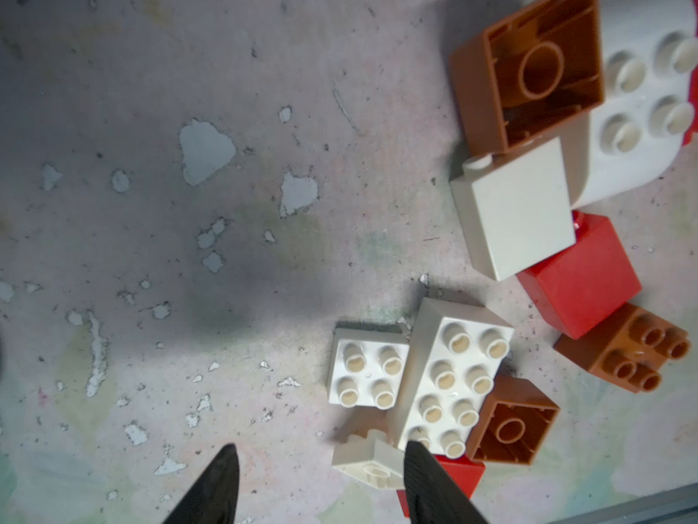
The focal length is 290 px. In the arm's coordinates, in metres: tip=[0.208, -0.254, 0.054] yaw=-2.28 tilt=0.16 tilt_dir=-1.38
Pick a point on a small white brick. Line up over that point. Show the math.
Small white brick: at (365, 461)
Where the gripper would land: (308, 368)
Error right in the picture ≈ 0.024 m
Error up in the picture ≈ -0.032 m
Picture right, in the arm's axes = (cos(yaw), sin(yaw)) = (cos(-2.28), sin(-2.28)) = (-0.651, -0.759)
Picture up, in the arm's axes = (-sin(yaw), cos(yaw)) = (0.759, -0.651)
Move = error right * picture right + error up * picture up = 0.024 * (-0.651, -0.759) + (-0.032) * (0.759, -0.651) = (-0.040, 0.003) m
Goal = tip + move = (0.208, -0.254) + (-0.040, 0.003) = (0.168, -0.251) m
Distance to move = sqrt((-0.040)^2 + 0.003^2) = 0.040 m
Lined up before moving (within 0.02 m)? 0.040 >= 0.02, so no
